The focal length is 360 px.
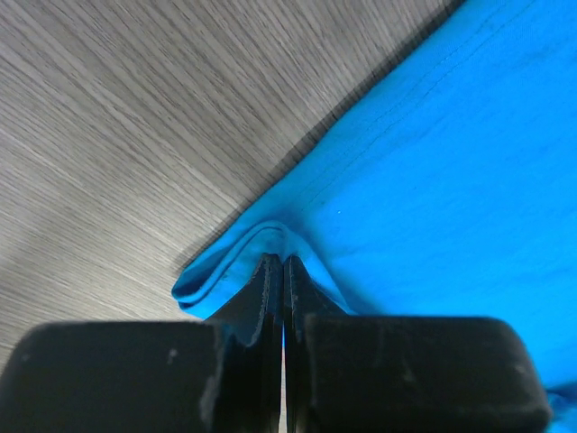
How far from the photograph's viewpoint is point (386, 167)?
160 millimetres

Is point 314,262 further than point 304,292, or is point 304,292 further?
point 314,262

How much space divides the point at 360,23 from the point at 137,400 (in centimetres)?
12.8

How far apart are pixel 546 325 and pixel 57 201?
1.141 ft

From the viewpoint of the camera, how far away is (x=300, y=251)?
0.571ft

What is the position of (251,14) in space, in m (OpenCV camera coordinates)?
(-0.012, -0.065, 0.113)

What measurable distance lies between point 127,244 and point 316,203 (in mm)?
89

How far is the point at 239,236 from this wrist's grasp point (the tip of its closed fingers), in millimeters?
28

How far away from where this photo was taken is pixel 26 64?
0.361ft

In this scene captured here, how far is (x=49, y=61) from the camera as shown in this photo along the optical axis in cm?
11.1

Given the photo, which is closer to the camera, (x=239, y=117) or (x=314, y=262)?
(x=239, y=117)

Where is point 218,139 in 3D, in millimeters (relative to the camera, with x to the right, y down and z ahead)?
(-27, -31, 137)

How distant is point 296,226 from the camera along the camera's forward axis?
172 millimetres

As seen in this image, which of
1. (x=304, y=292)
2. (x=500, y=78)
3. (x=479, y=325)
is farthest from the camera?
(x=500, y=78)

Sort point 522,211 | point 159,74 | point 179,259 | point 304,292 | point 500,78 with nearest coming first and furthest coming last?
point 304,292, point 159,74, point 500,78, point 179,259, point 522,211

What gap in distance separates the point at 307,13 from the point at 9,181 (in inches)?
4.94

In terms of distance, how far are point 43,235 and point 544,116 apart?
0.225m

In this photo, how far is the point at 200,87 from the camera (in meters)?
0.124

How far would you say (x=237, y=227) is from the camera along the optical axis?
0.535 ft

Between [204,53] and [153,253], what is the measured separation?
94 mm

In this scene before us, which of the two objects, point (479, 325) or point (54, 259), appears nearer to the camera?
point (479, 325)

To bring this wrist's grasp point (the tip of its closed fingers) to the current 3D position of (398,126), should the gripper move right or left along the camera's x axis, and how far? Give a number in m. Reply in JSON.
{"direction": "right", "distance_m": 0.049}

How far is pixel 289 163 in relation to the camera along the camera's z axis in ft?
0.492

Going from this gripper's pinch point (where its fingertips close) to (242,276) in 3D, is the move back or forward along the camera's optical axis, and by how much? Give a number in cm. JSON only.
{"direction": "forward", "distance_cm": 2.7}

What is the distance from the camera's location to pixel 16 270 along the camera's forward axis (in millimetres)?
159

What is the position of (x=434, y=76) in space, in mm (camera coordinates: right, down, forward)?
(56, -55, 135)

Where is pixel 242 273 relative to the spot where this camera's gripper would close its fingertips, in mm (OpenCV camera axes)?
(-20, 9, 26)
